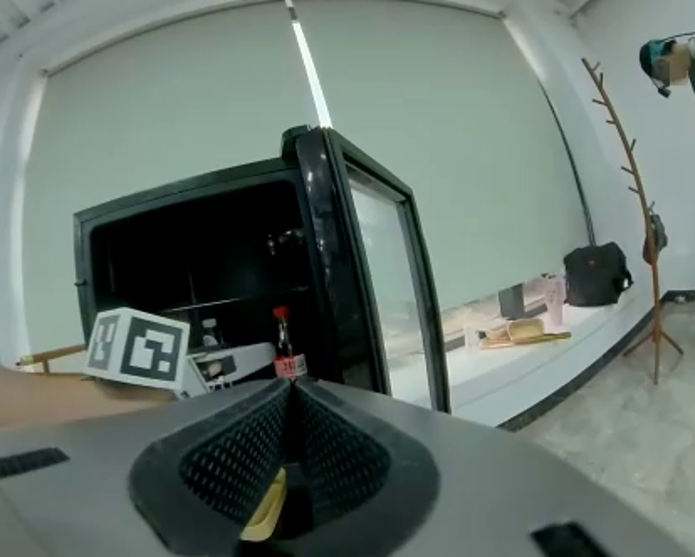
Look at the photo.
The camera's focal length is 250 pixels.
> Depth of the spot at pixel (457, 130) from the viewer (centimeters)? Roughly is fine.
117 cm.
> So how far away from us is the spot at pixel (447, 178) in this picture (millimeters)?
1150 mm.
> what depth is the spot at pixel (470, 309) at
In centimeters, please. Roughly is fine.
123 cm.
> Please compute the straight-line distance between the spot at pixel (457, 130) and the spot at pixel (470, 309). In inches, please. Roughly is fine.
36 in.
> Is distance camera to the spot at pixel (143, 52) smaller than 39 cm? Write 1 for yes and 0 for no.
0
